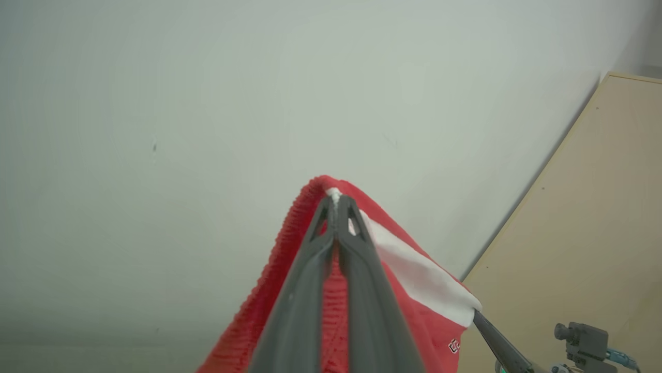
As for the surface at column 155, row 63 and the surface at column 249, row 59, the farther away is the surface at column 249, row 59.
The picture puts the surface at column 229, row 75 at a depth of 40.3 centimeters.
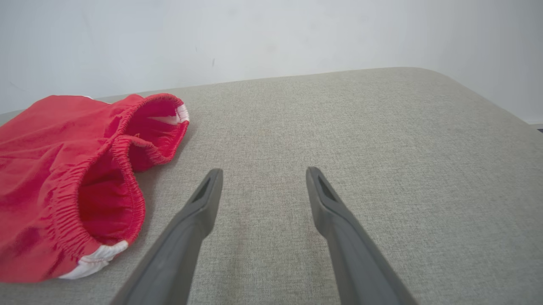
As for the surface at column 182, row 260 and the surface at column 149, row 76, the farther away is the surface at column 149, row 76.
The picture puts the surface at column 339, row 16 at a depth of 46.0 centimeters.
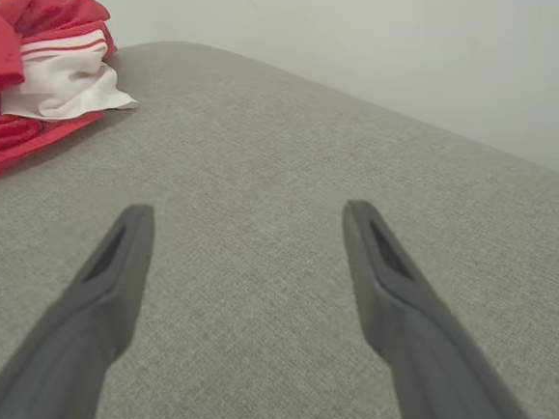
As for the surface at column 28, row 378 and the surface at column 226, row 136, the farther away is the surface at column 226, row 136.
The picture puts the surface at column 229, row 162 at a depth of 30.6 centimeters.
